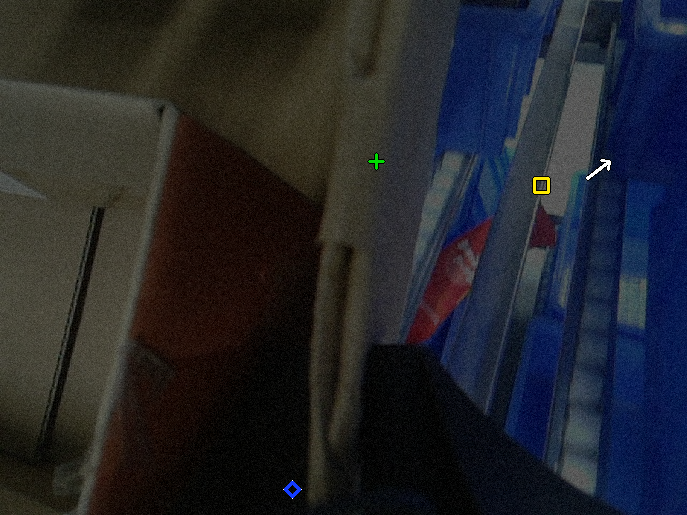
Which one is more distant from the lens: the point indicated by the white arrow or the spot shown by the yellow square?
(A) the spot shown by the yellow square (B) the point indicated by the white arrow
B
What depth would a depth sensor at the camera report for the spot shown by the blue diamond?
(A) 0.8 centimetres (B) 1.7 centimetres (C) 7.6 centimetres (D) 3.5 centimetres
C
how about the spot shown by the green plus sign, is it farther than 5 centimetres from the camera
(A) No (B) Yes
B
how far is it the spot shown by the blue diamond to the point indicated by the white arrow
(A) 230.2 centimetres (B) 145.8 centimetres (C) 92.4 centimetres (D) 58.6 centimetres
D
